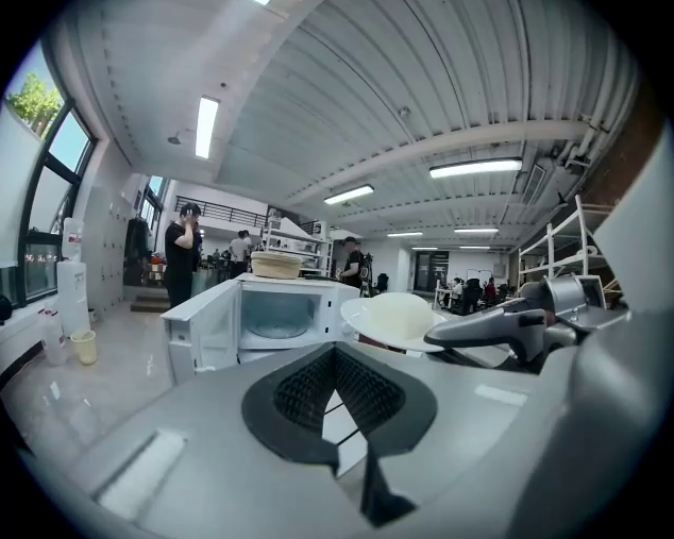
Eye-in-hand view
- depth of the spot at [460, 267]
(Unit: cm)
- The spot at [460, 267] sits about 504.2 cm away.
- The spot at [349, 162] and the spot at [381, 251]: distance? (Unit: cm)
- Somewhere around 389.3 cm.
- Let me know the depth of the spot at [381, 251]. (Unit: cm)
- 576.2 cm.
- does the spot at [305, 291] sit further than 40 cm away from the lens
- yes
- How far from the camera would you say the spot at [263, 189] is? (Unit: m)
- Its depth is about 3.350 m.
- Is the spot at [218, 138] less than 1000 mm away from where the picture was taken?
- no
